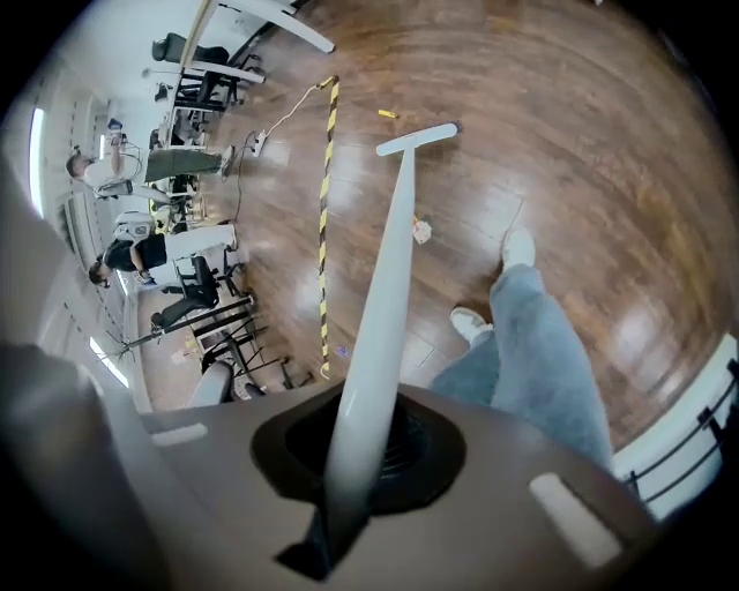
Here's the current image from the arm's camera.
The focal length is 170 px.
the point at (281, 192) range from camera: 1.0 m
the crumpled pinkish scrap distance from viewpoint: 0.6 m
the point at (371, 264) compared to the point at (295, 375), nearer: the point at (371, 264)
